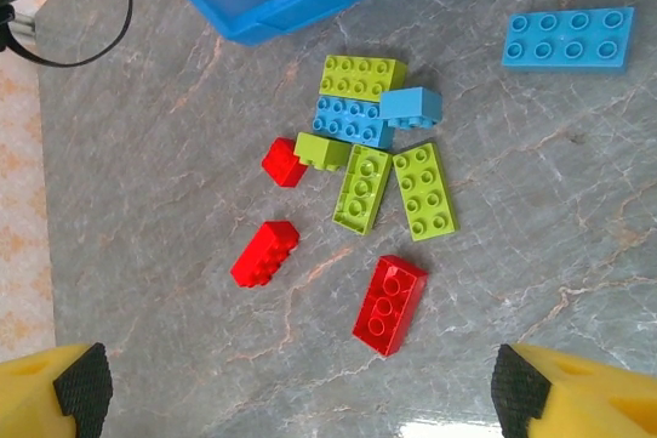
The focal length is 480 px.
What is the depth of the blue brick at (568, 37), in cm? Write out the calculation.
Real size ~ 3.4 cm
Endpoints: (568, 11), (568, 70)
Size in pixels = 70 - 11 = 59 px
Depth = focal length * real size / size in pixels = 480 * 3.4 / 59 = 27.7 cm
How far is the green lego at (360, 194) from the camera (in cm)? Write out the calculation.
Real size ~ 6.4 cm
Endpoints: (350, 230), (373, 149)
Size in pixels = sqrt((373 - 350)**2 + (230 - 149)**2) = 84 px
Depth = focal length * real size / size in pixels = 480 * 6.4 / 84 = 36.6 cm
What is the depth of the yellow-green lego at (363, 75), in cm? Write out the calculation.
Real size ~ 3.0 cm
Endpoints: (360, 98), (366, 57)
Size in pixels = sqrt((366 - 360)**2 + (98 - 57)**2) = 41 px
Depth = focal length * real size / size in pixels = 480 * 3.0 / 41 = 35.1 cm
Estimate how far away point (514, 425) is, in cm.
8.5
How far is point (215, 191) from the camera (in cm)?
49.1
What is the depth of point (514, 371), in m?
0.085
